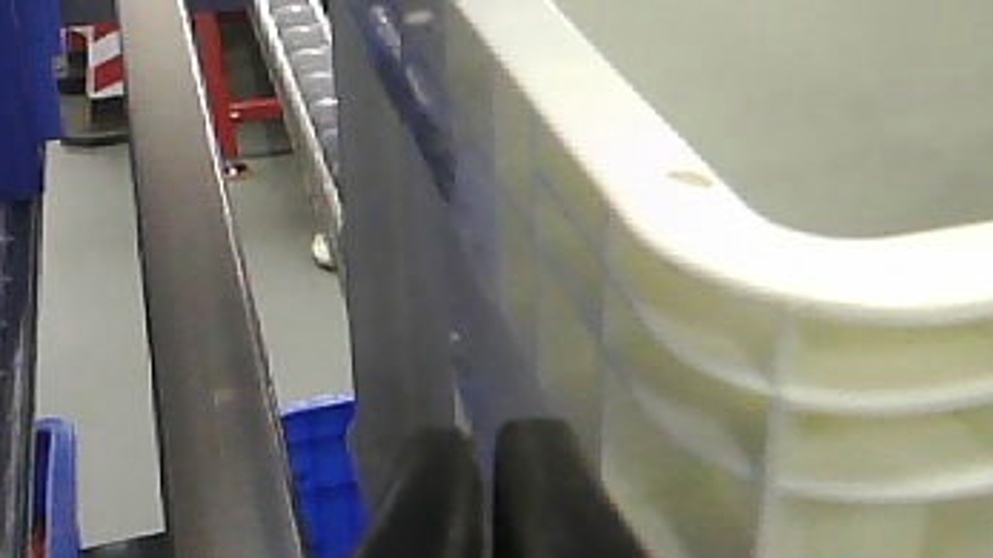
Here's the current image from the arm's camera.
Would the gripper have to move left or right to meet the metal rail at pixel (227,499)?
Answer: left
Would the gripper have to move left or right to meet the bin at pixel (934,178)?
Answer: right
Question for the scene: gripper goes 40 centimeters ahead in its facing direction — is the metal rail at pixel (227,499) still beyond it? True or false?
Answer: false
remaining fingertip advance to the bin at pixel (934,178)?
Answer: 13.1 inches
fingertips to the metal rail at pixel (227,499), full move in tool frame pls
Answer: 2.8 inches to the left / 6.5 inches down / 9.5 inches forward
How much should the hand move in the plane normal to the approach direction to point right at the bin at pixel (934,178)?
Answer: 6.1 inches to the right / 4.1 inches down
